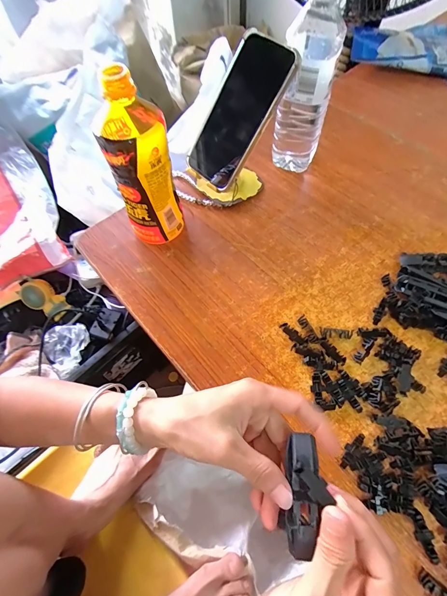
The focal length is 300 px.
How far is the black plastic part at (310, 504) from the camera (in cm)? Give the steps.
Endpoints: (313, 436), (300, 561)
True span ~ 8.1 cm
Span in the image = sqrt((313 - 300)**2 + (561 - 436)**2) = 126 px
Depth = focal length * true span / span in the image = 300 * 8.1 / 126 = 19.3 cm
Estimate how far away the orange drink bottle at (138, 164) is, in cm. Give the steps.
Endpoints: (103, 67), (174, 239)
True span ~ 21.5 cm
Span in the image = sqrt((174 - 103)**2 + (239 - 67)**2) = 186 px
Depth = focal length * true span / span in the image = 300 * 21.5 / 186 = 34.7 cm
